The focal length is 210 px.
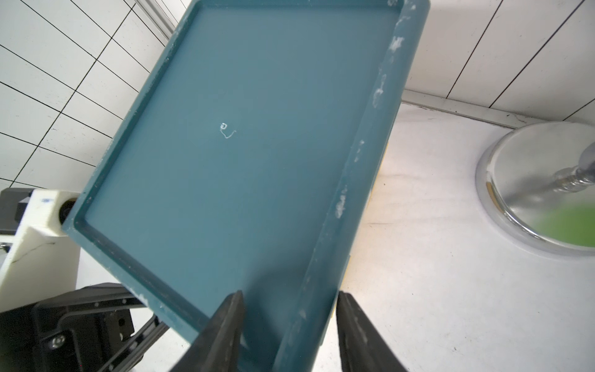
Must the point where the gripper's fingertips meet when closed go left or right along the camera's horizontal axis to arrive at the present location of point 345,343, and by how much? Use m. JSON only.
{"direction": "right", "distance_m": 0.021}

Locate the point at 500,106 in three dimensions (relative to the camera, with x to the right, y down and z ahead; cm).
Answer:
(30.4, -10.7, 30.2)

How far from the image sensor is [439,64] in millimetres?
298

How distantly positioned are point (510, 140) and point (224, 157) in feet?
1.149

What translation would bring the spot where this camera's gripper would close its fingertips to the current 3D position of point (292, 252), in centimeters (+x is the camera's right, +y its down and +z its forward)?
(0.0, -2.2, 0.3)

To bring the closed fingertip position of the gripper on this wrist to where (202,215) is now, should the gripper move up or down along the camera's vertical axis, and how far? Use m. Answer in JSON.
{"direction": "up", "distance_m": 0.035}

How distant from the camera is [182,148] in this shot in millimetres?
140

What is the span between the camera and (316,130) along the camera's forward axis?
0.371ft

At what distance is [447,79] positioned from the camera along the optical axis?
1.014 ft

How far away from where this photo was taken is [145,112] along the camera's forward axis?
0.162 meters

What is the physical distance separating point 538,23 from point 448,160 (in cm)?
15.0

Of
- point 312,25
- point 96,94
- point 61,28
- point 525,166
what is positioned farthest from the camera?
point 96,94

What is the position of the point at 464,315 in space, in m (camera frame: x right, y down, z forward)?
(0.203, 0.141, 0.243)

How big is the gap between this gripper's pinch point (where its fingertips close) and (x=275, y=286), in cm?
1.1

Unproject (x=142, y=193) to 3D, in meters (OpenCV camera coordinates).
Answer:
(-0.099, 0.005, 0.139)

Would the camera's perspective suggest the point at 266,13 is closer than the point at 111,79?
Yes

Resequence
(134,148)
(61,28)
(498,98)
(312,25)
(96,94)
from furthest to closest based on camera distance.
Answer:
(96,94)
(61,28)
(498,98)
(134,148)
(312,25)

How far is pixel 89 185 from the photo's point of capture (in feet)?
0.496

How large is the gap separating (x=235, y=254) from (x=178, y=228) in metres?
0.042

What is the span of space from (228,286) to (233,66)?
132mm

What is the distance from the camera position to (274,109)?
0.412 feet

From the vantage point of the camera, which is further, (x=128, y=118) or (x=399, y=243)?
(x=399, y=243)

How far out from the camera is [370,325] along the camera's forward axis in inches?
2.88

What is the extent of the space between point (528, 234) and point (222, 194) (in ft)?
1.106

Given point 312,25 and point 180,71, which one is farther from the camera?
point 180,71

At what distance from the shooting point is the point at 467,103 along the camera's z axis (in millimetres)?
319

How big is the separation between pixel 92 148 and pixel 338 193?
2.300 ft
